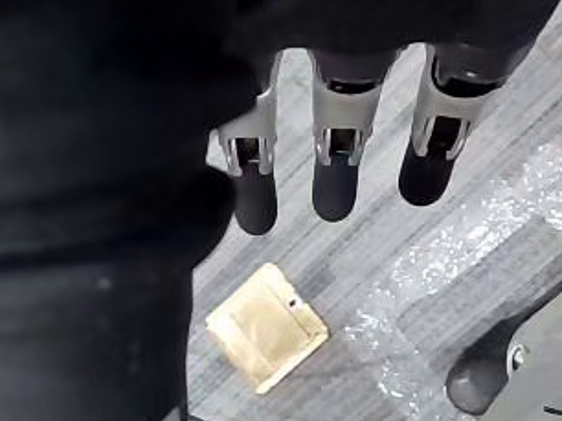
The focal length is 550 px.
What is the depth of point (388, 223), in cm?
56.0
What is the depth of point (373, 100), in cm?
14.7
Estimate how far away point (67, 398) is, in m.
0.06
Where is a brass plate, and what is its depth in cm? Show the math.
Pixel: (267, 328)
Edge pixels: (234, 293), (296, 363)
Apparent span = sqrt((296 - 234)^2 + (363 - 293)^2) = 94 px
Real span ≈ 10.2 cm
Depth = focal length * real span / apparent span = 550 * 10.2 / 94 = 59.7 cm
